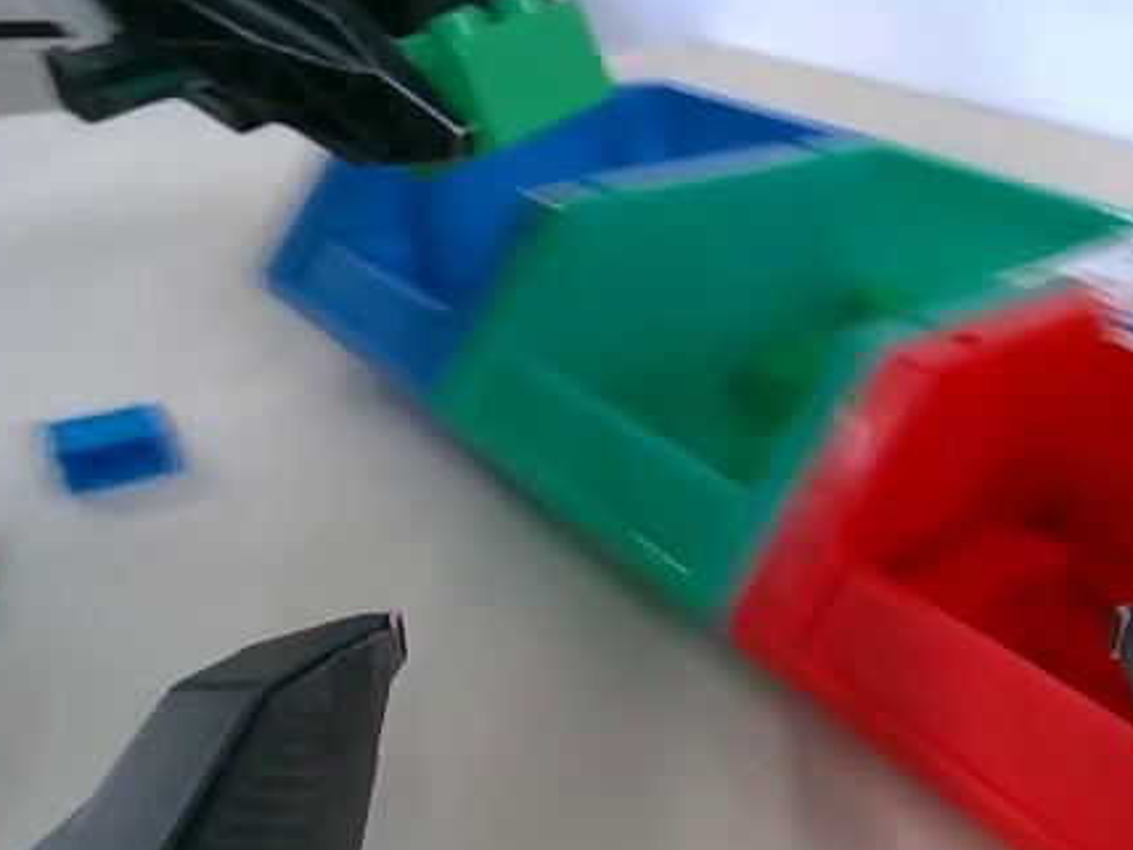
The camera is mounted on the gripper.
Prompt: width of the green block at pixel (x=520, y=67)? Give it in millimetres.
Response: ~25 mm

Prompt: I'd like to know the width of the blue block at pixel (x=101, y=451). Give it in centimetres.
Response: ~2.0 cm

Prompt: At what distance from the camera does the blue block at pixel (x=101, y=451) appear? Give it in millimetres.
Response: ~284 mm

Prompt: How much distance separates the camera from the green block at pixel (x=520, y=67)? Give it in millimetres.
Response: ~205 mm

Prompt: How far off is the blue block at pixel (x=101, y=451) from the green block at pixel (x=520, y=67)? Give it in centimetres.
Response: ~16.6 cm

